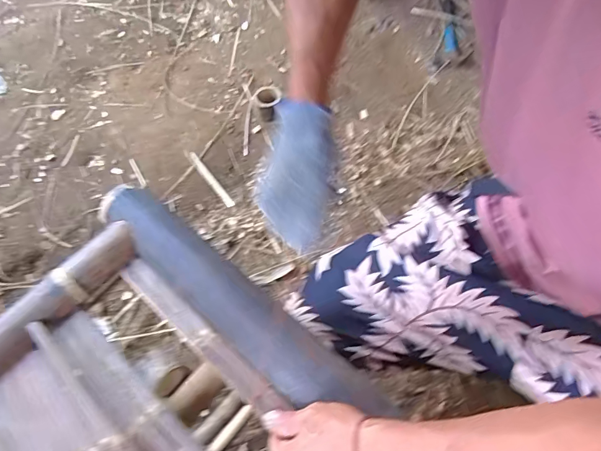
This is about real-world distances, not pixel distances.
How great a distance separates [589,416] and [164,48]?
4.042ft

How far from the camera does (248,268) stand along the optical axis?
0.837m

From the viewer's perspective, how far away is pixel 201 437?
61.0 centimetres

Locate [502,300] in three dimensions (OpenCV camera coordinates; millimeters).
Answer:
(220, 82, 442)

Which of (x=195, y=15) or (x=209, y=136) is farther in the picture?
(x=195, y=15)

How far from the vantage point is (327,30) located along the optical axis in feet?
1.204

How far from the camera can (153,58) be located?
1.143 m

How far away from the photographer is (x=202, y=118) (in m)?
1.022

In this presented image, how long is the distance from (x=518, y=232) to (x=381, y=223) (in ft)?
1.252

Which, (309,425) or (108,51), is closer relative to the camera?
(309,425)

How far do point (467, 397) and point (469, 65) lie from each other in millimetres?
786

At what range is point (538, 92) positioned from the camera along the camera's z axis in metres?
0.286

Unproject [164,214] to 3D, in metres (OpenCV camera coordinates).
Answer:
(-0.177, -0.014, 0.534)

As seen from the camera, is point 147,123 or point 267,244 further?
point 147,123

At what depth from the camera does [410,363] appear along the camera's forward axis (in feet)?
1.685

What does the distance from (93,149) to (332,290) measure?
0.761 m

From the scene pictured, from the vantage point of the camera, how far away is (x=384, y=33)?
1095mm

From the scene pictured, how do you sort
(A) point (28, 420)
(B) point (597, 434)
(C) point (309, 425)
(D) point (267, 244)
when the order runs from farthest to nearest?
(D) point (267, 244), (A) point (28, 420), (C) point (309, 425), (B) point (597, 434)

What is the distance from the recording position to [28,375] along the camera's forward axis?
456mm

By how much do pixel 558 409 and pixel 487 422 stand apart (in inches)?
1.91

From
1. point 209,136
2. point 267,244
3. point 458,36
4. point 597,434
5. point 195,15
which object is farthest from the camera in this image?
point 195,15

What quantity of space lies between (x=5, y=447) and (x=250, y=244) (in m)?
0.522

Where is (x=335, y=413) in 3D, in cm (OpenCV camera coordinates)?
(3.1, 16.4, 35.6)
